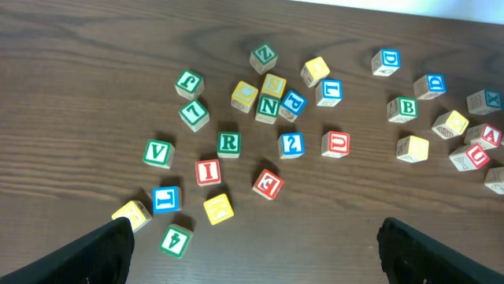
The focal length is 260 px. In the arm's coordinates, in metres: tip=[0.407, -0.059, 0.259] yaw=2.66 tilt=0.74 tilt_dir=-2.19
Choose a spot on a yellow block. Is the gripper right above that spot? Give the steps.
Yellow block: at (219, 212)
Going straight down, the gripper lands at: (229, 219)
Gap right in the picture ≈ -0.012 m
Gap up in the picture ≈ 0.008 m
Picture right, in the arm's axes = (cos(yaw), sin(yaw)) = (cos(2.66), sin(2.66)) = (-0.886, 0.463)
Picture up, in the arm's axes = (-sin(yaw), cos(yaw)) = (-0.463, -0.886)
Move = gap right · picture right + gap up · picture up = -0.012 · (-0.886, 0.463) + 0.008 · (-0.463, -0.886) = (0.007, -0.013) m
New position = tip + move = (0.407, -0.059) + (0.007, -0.013) = (0.414, -0.072) m
Distance to move = √(0.007² + (-0.013)²) = 0.015 m
Lined up (within 0.02 m)? 0.015 < 0.02, so yes
